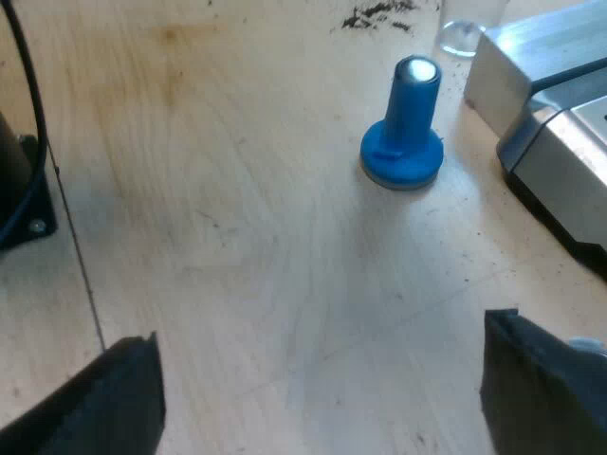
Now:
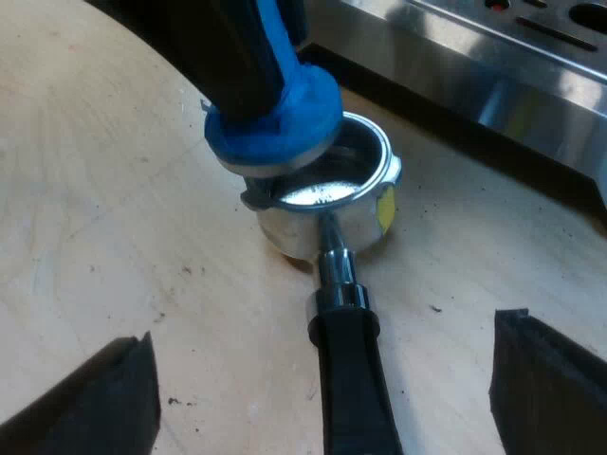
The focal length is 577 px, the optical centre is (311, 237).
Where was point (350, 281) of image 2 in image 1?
out of view
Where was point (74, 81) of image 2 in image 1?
[347, 182]
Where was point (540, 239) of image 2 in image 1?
out of view
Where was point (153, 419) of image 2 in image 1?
on the gripper
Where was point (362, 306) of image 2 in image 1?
out of view
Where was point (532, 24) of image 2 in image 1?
out of view
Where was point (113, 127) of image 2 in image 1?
[375, 248]
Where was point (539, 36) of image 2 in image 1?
out of view
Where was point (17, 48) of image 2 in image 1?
[301, 124]
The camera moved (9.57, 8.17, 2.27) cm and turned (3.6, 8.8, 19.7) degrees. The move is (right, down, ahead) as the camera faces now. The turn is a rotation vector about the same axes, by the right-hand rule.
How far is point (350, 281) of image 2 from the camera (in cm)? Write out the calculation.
In image 1: out of view, so can't triangulate
Estimated depth: about 21.9 cm
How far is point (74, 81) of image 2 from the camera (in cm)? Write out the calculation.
In image 1: (347, 182)
Lens distortion: small
Without the rotation = (347, 182) rotated by (-3.6, -8.8, -19.7) degrees = (245, 224)
Parallax in x = 245 - 74 = 171 px
Pixels from centre = 245 - 311 = -66 px
Depth = (focal length * move right - pixels from centre * move ahead) / parallax = (577 * 9.57 - (-66) * 2.27) / 171 = (5521.89 - (-149.82)) / 171 = 5671.71 / 171 = 33.2 cm
